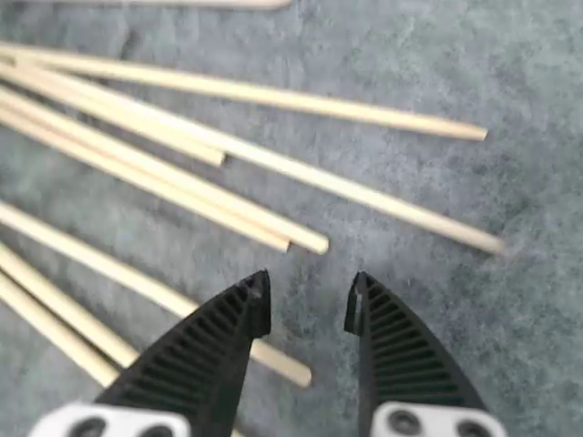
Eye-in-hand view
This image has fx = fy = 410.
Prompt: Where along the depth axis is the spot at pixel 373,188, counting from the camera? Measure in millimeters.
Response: 157 millimeters.

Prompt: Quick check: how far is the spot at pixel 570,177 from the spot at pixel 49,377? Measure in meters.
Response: 0.201 meters.

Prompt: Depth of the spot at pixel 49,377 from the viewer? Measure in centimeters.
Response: 13.8 centimeters.

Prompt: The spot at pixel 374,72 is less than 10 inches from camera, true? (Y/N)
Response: Y.

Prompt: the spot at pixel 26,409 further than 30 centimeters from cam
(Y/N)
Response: N.

